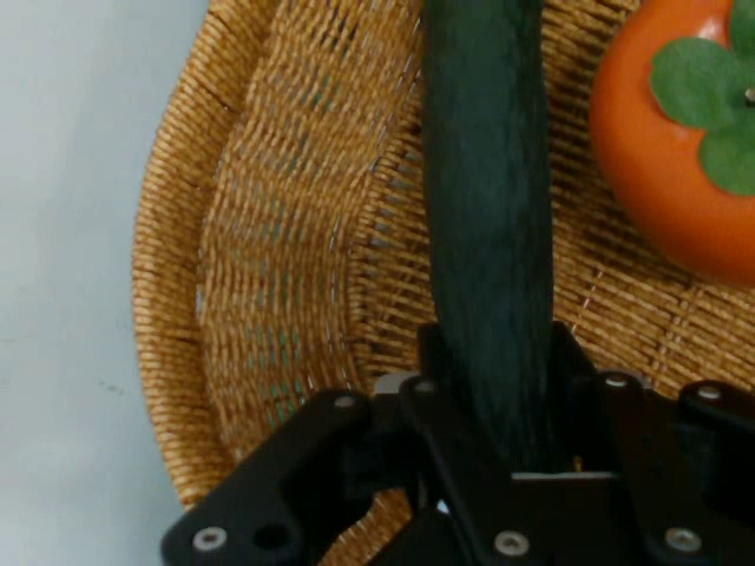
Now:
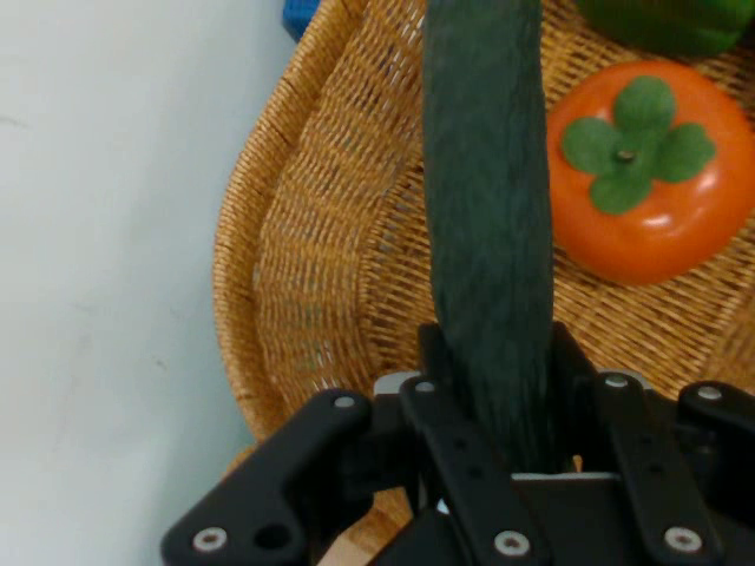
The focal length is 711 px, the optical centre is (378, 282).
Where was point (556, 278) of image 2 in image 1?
[626, 275]
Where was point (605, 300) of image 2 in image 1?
[703, 303]
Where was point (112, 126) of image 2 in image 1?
[3, 99]
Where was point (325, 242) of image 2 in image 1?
[297, 241]
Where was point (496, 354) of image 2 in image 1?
moved
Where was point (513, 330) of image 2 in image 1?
moved
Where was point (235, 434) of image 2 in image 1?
hidden
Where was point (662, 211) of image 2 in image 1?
out of view
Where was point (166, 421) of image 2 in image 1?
[131, 454]
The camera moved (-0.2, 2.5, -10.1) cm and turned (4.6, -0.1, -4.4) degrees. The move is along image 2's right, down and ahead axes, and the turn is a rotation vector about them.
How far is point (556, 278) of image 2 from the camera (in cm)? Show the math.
In image 1: (626, 275)
Lens distortion: small
Without the rotation = (626, 275) rotated by (-4.6, 0.1, 4.4) degrees = (626, 351)
Disparity in y = 351 - 278 = 73 px
Pixels from centre = 351 - 282 = 69 px
Depth = (focal length * move down - pixels from centre * move ahead) / disparity = (711 * 2.5 - 69 * (-10.1)) / 73 = (1777.5 - (-696.9)) / 73 = 2474.4 / 73 = 33.9 cm
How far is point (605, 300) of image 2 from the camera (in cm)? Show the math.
In image 1: (703, 303)
Lens distortion: small
Without the rotation = (703, 303) rotated by (-4.6, 0.1, 4.4) degrees = (702, 386)
Disparity in x = 702 - 605 = 97 px
Pixels from centre = 702 - 378 = 324 px
Depth = (focal length * move right - pixels from centre * move ahead) / disparity = (711 * (-0.2) - 324 * (-10.1)) / 97 = (-142.2 - (-3272.4)) / 97 = 3130.2 / 97 = 32.3 cm
